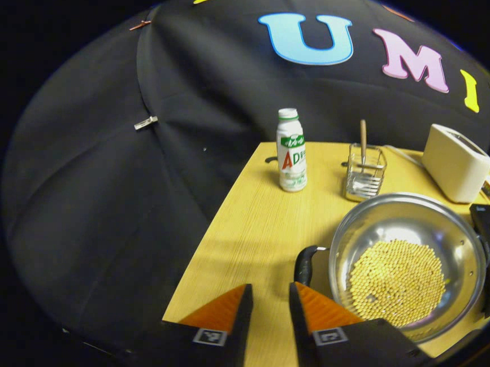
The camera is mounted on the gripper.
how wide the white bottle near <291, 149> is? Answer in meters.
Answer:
0.054 m
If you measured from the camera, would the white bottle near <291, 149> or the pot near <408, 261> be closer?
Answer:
The pot
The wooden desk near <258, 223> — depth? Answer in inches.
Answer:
12.6 in
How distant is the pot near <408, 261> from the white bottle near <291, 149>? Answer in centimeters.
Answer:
30.6 cm
